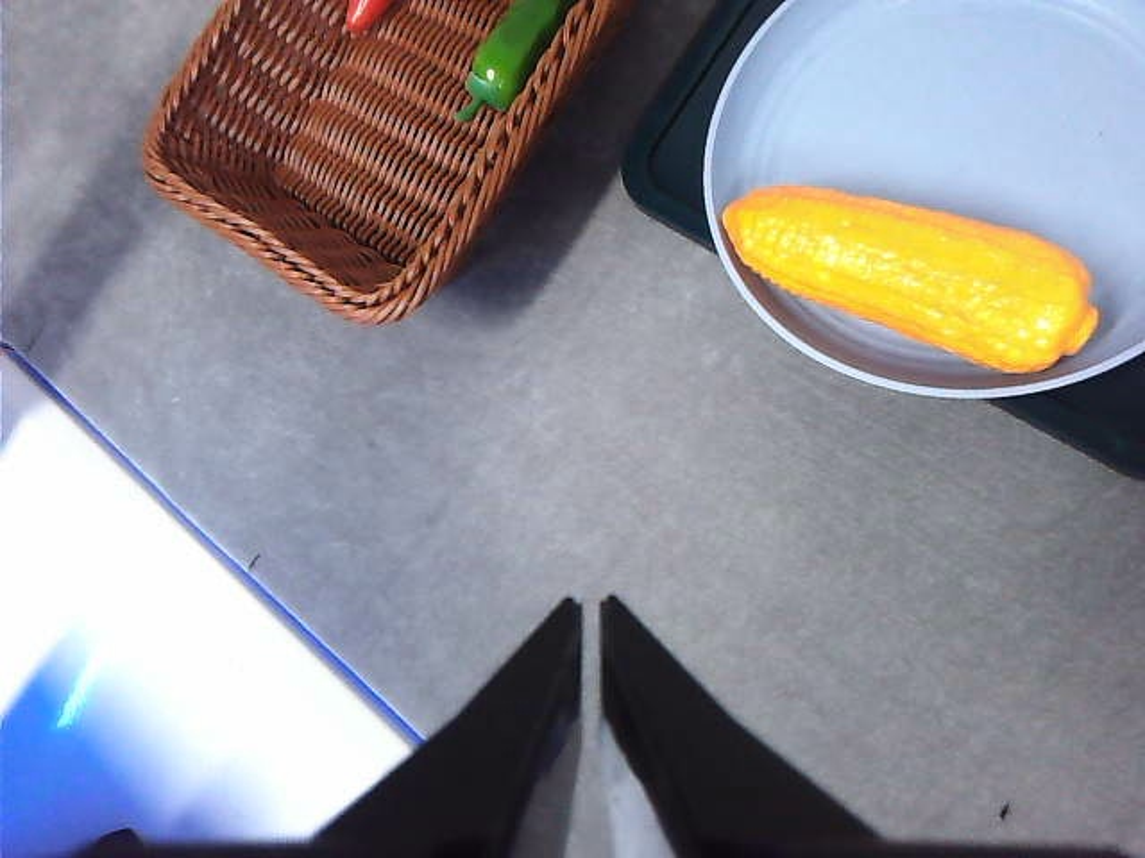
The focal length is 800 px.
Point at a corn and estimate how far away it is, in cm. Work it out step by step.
Position in the image: (911, 276)
Edge pixels: (727, 207), (1095, 329)
Apparent size = √((1095 − 727)² + (329 − 207)²) = 388 px
Physical size ≈ 13.6 cm
Depth = focal length × physical size ÷ apparent size = 800 × 13.6 ÷ 388 = 28.0 cm
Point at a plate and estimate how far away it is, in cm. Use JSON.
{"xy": [931, 92], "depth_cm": 33.7}
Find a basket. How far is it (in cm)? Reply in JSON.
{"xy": [360, 179], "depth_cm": 42.2}
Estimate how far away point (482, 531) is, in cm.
37.3
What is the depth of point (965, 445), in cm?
31.4
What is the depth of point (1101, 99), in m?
0.314
